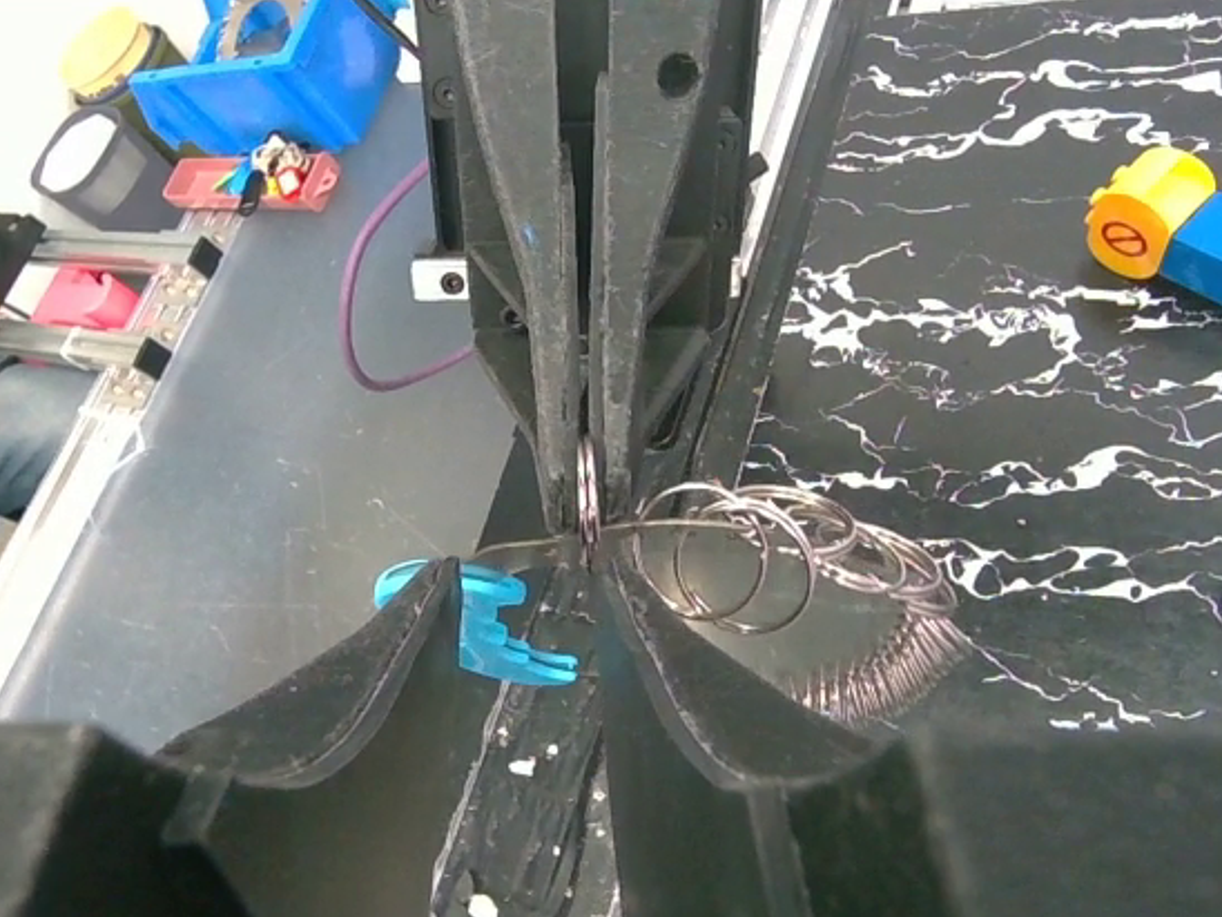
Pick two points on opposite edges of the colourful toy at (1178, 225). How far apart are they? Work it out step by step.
Physical span ≈ 5.4 cm
Opposite edges: (1163, 275), (1199, 162)
Span in pixels = √((1199 - 1163)² + (275 - 162)²) = 119 px
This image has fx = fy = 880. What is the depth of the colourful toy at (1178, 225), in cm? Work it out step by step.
Depth = focal length · physical span / span in pixels = 880 · 5.4 / 119 = 39.9 cm
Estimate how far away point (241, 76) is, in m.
0.740
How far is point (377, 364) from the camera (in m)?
0.674
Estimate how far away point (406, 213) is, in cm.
73.4
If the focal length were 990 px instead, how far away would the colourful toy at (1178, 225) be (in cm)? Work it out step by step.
Depth = focal length · physical span / span in pixels = 990 · 5.4 / 119 = 44.9 cm
